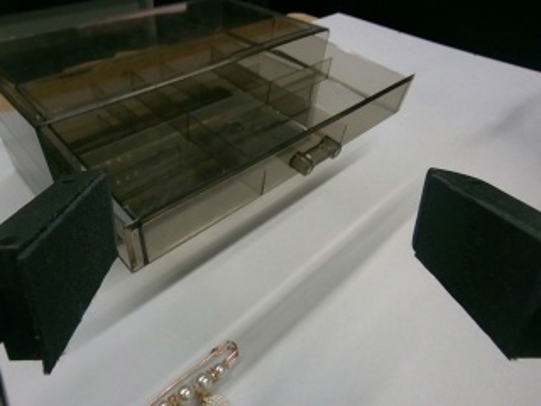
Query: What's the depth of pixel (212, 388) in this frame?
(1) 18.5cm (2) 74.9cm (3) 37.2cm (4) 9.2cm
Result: 1
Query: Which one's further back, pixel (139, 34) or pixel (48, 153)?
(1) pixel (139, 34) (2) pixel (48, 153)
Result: 1
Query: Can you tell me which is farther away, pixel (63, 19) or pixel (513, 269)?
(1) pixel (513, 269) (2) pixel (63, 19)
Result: 2
